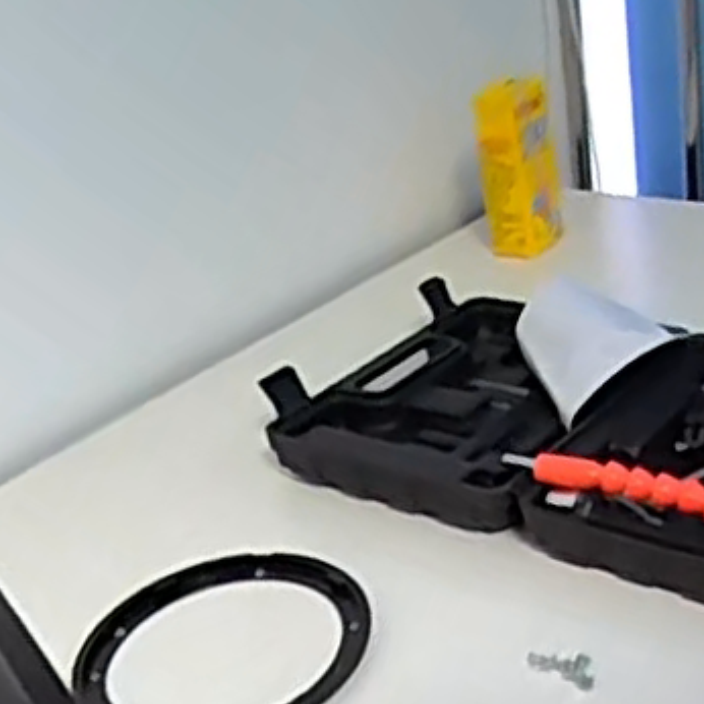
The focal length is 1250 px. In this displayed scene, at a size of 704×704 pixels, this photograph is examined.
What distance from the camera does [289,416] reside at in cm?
72.5

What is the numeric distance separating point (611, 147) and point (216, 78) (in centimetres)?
66.2

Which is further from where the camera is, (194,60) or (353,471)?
(194,60)

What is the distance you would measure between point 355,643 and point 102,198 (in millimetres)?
670

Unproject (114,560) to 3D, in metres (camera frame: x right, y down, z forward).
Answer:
(-0.132, 0.117, 0.717)

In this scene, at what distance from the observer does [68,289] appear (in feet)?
3.875

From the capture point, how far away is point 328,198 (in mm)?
1125

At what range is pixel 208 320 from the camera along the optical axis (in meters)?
1.222

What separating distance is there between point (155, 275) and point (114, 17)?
0.792 feet

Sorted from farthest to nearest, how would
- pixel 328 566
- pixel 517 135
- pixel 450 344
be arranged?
pixel 517 135, pixel 450 344, pixel 328 566

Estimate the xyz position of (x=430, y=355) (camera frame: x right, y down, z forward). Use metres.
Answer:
(0.051, 0.002, 0.811)

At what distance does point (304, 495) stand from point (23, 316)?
0.551 m

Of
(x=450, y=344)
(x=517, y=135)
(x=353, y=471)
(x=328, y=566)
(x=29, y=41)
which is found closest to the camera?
(x=328, y=566)

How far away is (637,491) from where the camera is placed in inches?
23.01

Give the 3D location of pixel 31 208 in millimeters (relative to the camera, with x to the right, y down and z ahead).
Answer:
(-285, -128, 1144)

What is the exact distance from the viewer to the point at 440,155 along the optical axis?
3.518ft

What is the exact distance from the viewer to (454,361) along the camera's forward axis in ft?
2.617

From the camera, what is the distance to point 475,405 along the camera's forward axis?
729mm

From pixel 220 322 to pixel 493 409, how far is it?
0.539 metres

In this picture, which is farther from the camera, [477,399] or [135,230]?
[135,230]

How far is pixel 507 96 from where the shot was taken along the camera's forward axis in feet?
3.278

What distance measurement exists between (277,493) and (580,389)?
0.184 meters

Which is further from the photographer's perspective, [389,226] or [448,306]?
[389,226]
